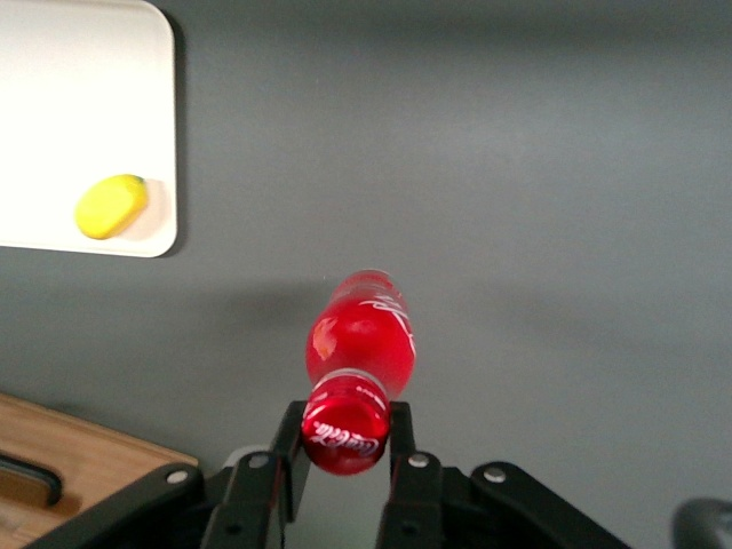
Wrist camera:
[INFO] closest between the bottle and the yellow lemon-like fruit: The bottle.
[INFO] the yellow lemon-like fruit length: 8.2 cm.
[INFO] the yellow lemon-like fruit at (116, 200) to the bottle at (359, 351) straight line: 39.1 cm.
